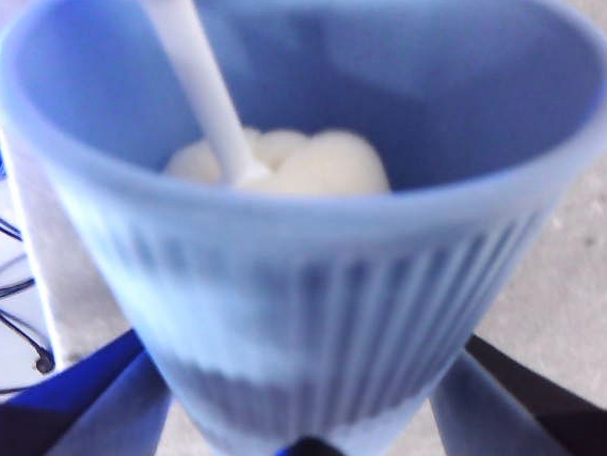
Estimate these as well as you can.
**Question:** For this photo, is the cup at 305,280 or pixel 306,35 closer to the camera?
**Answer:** the cup at 305,280

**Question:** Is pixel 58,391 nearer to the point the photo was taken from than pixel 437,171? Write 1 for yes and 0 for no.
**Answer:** 1

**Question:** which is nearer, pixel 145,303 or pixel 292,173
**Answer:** pixel 145,303

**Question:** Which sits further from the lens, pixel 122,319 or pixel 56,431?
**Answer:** pixel 122,319

